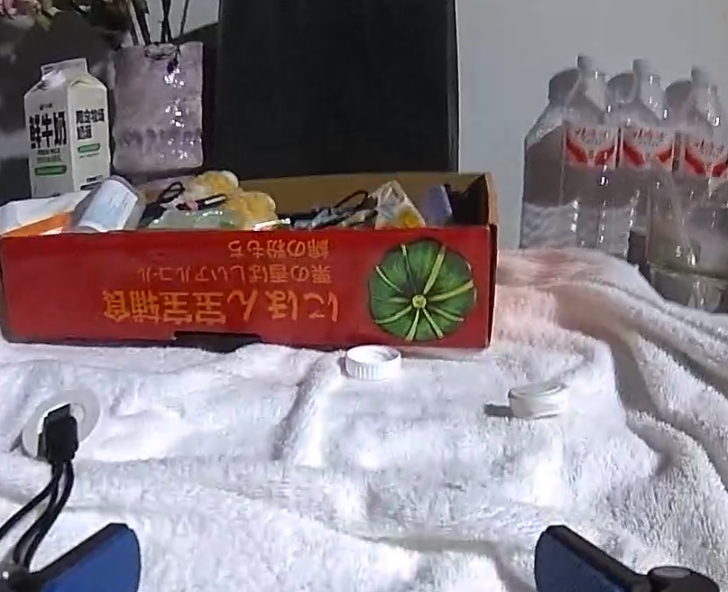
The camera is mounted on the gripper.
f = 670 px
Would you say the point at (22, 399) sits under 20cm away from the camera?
No.

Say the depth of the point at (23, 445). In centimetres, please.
27.6

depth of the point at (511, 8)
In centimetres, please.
67.7

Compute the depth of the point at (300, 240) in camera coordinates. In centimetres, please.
35.6

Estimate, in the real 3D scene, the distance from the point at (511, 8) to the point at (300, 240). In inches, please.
18.6

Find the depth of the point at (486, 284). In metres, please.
0.349

